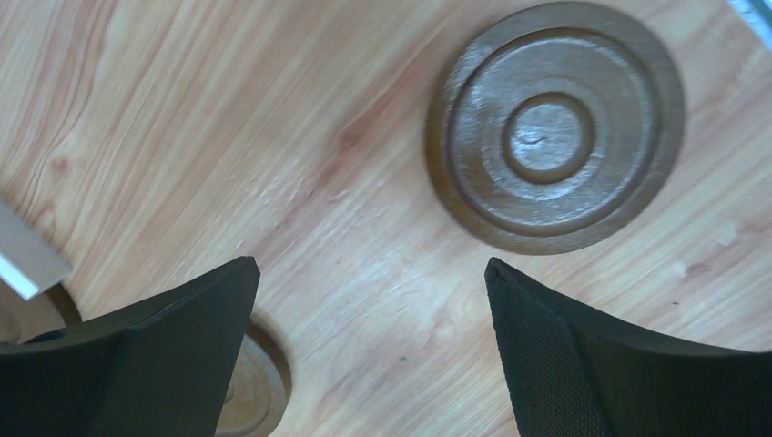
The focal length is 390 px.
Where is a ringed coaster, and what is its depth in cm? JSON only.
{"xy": [555, 122], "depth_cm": 17.2}
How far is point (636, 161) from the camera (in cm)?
17.1
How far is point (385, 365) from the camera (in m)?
0.23
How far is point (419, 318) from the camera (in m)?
0.22
